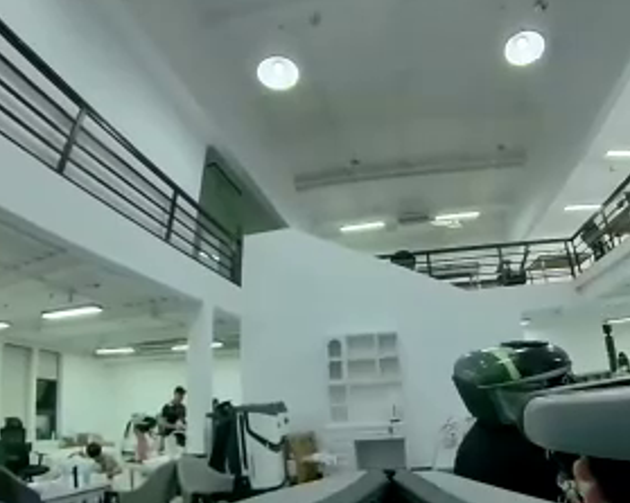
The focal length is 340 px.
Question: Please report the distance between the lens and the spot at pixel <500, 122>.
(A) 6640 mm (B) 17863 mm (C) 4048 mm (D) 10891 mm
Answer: A

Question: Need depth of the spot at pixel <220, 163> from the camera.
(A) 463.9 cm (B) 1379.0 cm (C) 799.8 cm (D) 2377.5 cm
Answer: C

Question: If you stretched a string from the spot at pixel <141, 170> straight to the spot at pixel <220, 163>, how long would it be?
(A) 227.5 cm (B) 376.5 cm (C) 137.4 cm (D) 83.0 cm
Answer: B

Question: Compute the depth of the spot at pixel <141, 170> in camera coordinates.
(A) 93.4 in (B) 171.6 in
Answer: B

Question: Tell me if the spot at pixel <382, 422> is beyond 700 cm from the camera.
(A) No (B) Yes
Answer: A

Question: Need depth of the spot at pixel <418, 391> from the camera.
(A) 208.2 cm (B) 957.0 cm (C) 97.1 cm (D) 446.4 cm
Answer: D

